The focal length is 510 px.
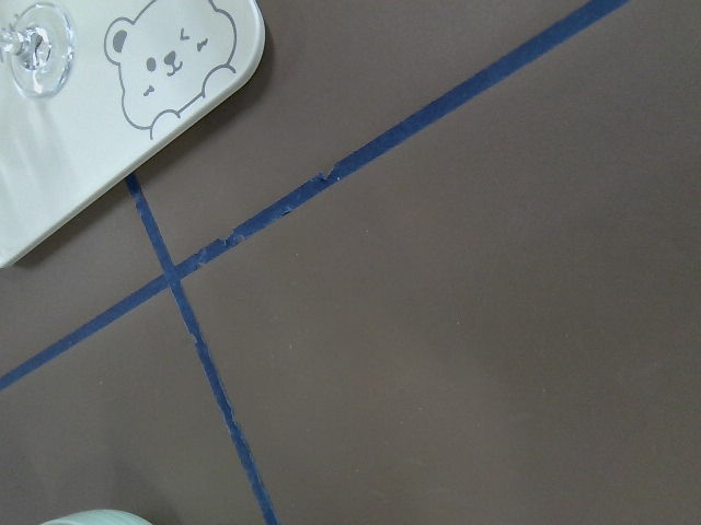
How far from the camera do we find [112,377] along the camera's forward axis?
1.209 feet

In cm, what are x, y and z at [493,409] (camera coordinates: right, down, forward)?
(7.3, 7.7, 26.2)

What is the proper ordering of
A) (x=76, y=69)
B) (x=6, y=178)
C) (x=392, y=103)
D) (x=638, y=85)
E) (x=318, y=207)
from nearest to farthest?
(x=638, y=85), (x=392, y=103), (x=318, y=207), (x=76, y=69), (x=6, y=178)

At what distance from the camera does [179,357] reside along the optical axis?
34.3 cm

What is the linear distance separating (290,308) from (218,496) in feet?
0.457

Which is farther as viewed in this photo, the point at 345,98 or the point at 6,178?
the point at 6,178

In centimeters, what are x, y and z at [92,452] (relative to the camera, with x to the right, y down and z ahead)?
(-19.5, 14.4, 38.0)

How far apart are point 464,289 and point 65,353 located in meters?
0.310

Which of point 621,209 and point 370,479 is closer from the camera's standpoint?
point 621,209

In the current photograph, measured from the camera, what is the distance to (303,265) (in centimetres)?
30.2

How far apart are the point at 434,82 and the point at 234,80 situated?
0.121 meters

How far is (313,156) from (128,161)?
0.141 meters

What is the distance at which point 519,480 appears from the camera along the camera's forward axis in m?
0.258

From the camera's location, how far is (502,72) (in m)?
0.253

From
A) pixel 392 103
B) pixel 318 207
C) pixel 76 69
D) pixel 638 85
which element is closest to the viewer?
pixel 638 85

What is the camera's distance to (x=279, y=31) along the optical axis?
30.1cm

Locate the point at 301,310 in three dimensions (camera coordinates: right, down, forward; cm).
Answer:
(-3.0, 3.0, 30.3)

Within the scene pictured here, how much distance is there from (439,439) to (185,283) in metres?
0.189

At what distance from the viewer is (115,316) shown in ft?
1.195

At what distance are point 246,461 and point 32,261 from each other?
236mm

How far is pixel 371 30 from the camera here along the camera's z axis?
0.279m

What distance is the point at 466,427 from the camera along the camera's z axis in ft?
0.878

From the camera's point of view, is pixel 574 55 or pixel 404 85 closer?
pixel 574 55
